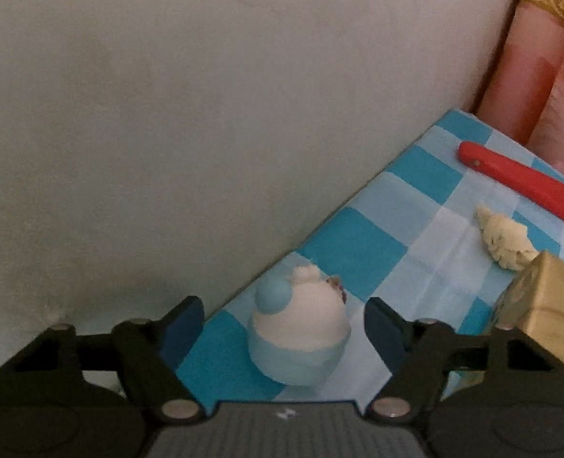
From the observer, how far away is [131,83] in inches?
2.93

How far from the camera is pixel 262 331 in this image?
0.462ft

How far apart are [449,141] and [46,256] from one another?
0.337 meters

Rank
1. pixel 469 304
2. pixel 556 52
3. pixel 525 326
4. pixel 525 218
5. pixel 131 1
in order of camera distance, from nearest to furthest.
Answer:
pixel 131 1
pixel 525 326
pixel 469 304
pixel 525 218
pixel 556 52

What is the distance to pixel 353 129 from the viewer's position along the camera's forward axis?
19.0 cm

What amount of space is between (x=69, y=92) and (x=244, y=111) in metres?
0.061

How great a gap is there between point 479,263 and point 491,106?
1.158ft

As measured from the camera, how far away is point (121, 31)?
63 millimetres

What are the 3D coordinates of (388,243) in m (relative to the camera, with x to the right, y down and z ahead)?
(0.069, 0.009, 0.227)

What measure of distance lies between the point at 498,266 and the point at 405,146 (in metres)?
0.131

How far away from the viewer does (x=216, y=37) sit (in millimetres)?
85

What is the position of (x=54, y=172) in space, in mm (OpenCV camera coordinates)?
(-53, -13, 72)

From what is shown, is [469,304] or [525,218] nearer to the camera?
[469,304]

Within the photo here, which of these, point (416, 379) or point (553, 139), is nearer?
point (416, 379)

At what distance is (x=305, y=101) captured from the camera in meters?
0.137

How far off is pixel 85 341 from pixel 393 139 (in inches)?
9.46

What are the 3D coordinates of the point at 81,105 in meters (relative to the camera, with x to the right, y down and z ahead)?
(-0.045, -0.027, 0.067)

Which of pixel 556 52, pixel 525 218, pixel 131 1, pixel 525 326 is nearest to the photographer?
pixel 131 1

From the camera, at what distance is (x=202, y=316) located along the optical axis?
0.430ft

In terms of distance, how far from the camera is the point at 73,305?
10.1 centimetres

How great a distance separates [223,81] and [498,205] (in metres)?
0.261

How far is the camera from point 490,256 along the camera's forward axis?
22.7cm

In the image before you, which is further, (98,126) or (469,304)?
(469,304)
